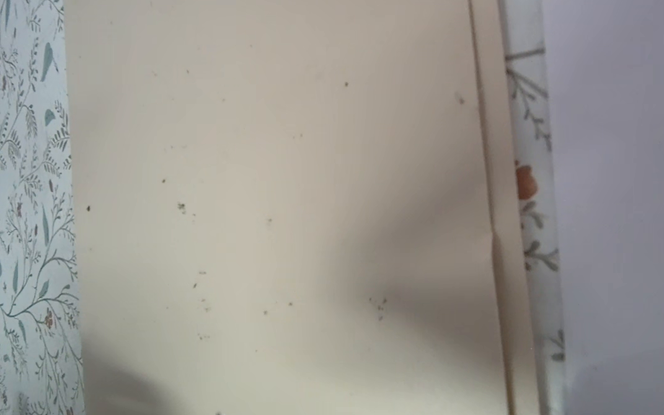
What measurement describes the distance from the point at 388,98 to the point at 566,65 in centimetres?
4.9

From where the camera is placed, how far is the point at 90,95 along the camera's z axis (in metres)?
0.249

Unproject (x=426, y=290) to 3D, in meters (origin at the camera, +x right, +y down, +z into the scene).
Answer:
(0.028, 0.023, 0.118)

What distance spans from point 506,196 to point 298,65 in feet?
0.260

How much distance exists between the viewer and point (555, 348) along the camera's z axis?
0.310 feet

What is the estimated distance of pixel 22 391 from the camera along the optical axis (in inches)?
16.18

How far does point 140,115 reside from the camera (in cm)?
20.9

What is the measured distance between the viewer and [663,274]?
7.9 cm

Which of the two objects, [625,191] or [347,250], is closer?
[625,191]

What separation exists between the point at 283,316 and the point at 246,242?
0.096 feet

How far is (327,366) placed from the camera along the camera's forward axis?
142 millimetres

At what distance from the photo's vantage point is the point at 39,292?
0.374m

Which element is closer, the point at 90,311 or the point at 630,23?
the point at 630,23

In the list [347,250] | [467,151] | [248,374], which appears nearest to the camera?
[467,151]

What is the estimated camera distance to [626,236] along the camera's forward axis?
0.083 metres

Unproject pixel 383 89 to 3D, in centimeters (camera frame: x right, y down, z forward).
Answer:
(1.6, -3.3, 12.2)

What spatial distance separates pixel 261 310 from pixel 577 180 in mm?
114

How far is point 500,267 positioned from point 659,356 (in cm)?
3.8

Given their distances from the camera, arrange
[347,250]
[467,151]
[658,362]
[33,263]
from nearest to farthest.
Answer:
[658,362] → [467,151] → [347,250] → [33,263]

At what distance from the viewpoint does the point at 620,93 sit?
0.273 ft

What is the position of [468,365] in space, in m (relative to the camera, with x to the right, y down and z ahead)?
(0.038, 0.041, 0.110)

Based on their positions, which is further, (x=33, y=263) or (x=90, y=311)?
(x=33, y=263)

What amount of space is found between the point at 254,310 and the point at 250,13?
0.101m
